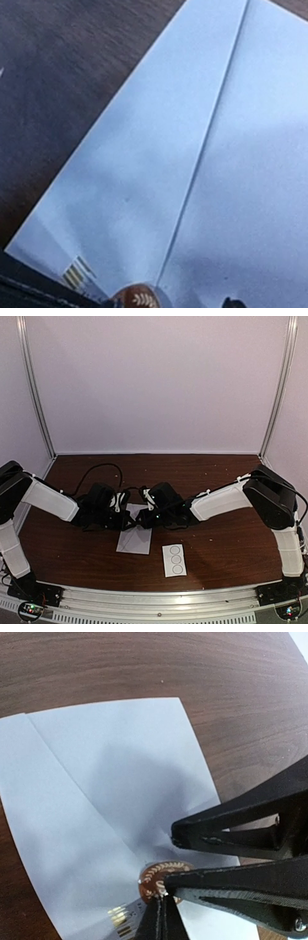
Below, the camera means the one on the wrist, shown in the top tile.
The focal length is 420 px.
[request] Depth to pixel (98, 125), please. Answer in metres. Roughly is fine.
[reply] about 0.13 m
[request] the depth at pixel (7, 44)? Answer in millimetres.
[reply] about 159 mm
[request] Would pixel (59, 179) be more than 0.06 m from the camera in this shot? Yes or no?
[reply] yes
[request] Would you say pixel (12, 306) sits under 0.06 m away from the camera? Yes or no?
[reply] no
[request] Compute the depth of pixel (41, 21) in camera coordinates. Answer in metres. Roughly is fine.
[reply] about 0.15 m
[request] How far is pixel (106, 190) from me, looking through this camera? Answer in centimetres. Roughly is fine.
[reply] about 12 cm
